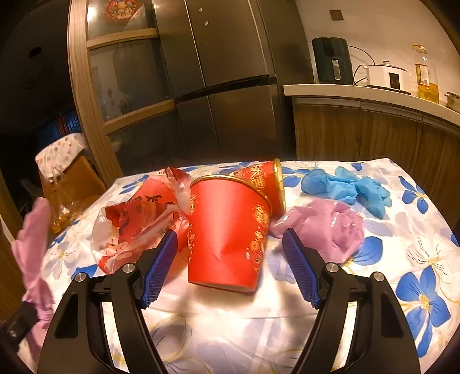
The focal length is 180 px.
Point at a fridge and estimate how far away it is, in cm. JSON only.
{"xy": [230, 55], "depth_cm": 61.5}
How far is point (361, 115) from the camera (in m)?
0.518
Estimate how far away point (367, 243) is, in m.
0.138
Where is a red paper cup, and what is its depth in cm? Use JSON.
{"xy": [230, 213], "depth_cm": 13.0}
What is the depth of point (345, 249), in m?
0.118
